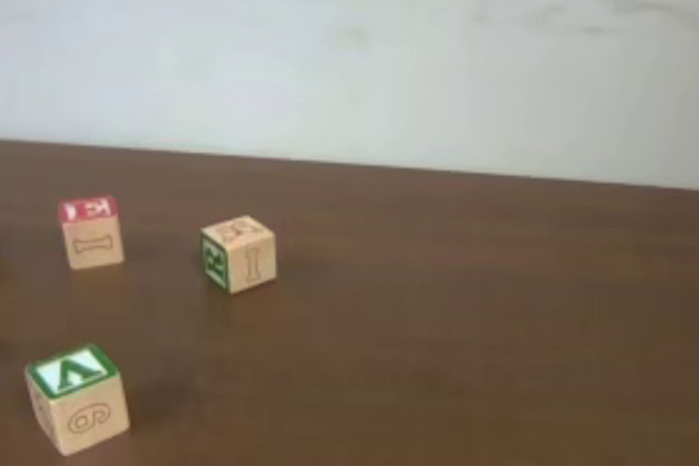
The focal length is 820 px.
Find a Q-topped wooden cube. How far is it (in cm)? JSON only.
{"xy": [236, 241], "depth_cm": 44.9}
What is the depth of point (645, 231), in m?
0.556
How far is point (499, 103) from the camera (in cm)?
59.6
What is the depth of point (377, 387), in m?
0.394
